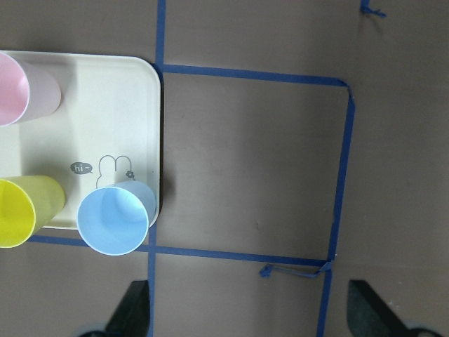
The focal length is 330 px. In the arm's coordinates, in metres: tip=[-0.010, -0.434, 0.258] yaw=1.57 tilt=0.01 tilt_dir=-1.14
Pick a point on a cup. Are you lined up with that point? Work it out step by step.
Cup: pixel (31, 199)
Spot straight below the gripper: (240, 189)
Error right in the image ≈ -0.222 m
Error up in the image ≈ 0.009 m (measured in the arm's xy plane; from this camera angle, the point appears below the landing spot)
Image right, in the arm's axes = (cos(yaw), sin(yaw)) = (cos(1.57), sin(1.57)) = (0.001, 1.000)
Image up, in the arm's axes = (-sin(yaw), cos(yaw)) = (-1.000, 0.001)
Move = error right · image right + error up · image up = -0.222 · (0.001, 1.000) + 0.009 · (-1.000, 0.001) = (-0.009, -0.222) m
New position = tip + move = (-0.010, -0.434) + (-0.009, -0.222) = (-0.019, -0.656) m
Length of the move = √((-0.009)² + (-0.222)²) = 0.222 m
Lined up (within 0.02 m)? 0.222 ≥ 0.02, so no
